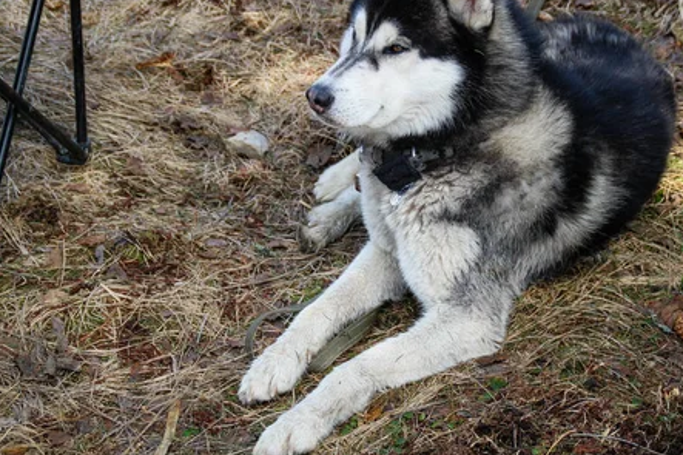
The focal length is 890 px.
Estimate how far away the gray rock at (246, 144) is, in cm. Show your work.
Endpoints: (227, 138), (267, 151)
Real size ≈ 23.4 cm
Size in the image = √((267 - 227)² + (151 - 138)²) = 42 px
Depth = focal length × real size / size in the image = 890 × 23.4 / 42 = 495.9 cm
